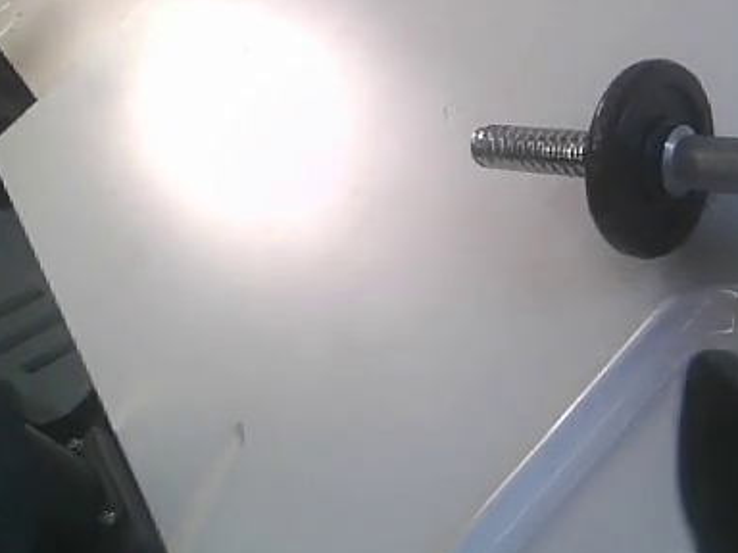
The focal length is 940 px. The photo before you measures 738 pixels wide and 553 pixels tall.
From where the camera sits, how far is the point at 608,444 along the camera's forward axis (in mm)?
446

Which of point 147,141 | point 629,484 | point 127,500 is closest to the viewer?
point 629,484

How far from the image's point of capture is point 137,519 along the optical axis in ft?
1.899

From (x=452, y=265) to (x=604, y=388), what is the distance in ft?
0.465

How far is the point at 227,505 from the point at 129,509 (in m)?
0.075

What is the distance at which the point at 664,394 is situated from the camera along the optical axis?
44.6cm

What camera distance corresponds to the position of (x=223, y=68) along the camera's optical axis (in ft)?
2.906

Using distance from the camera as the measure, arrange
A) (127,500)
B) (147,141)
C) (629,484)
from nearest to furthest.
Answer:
(629,484), (127,500), (147,141)

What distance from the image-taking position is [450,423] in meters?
0.503

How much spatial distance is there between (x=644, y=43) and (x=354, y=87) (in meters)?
0.238

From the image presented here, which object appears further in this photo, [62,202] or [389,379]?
[62,202]

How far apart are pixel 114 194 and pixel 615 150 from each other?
544mm

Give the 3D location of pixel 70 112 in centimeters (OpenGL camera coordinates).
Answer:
(-32.5, 17.8, -100.9)

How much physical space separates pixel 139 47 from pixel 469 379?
667 mm

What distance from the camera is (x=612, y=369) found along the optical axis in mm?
457

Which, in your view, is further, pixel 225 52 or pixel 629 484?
pixel 225 52

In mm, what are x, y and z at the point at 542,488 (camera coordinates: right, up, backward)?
(79, -96, -448)

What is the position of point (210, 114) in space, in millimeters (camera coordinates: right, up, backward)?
(-144, 147, -845)

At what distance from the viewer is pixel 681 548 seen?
404 millimetres

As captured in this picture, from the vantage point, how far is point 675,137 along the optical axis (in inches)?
17.59

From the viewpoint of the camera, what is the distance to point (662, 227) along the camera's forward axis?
456mm

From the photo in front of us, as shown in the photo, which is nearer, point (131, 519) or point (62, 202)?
point (131, 519)

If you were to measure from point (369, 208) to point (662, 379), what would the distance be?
0.826 ft
